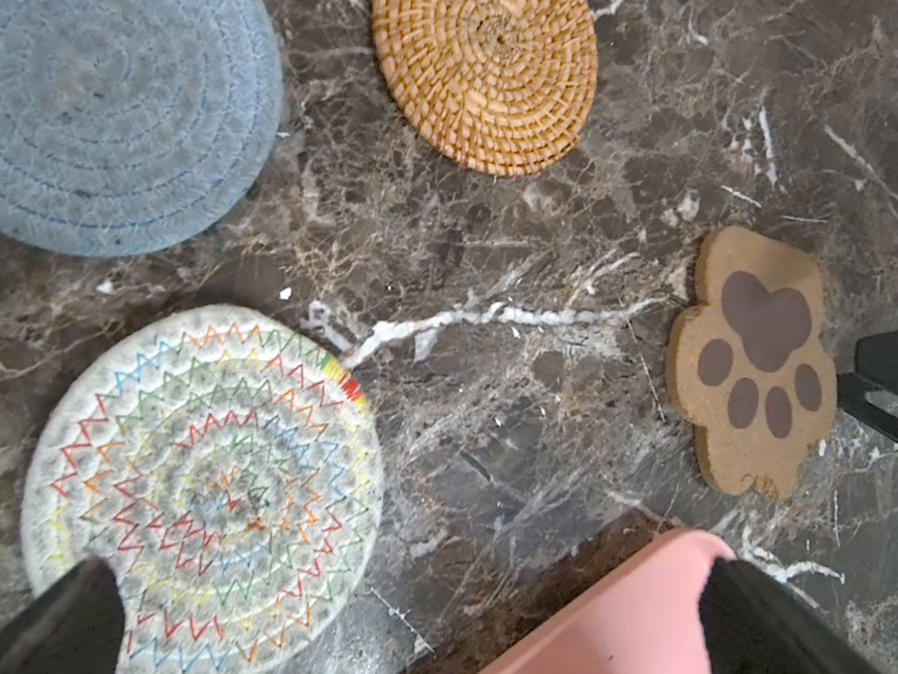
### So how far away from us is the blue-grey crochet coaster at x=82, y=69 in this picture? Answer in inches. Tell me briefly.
Maybe 6.9 inches.

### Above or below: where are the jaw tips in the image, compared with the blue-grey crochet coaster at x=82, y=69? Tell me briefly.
The jaw tips appear below the blue-grey crochet coaster at x=82, y=69 in the image.

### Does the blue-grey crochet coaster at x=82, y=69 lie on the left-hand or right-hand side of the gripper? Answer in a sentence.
That's left.

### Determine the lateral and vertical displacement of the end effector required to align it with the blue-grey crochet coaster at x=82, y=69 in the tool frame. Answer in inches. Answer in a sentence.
The gripper should go 3.9 inches left and 2.2 inches up.

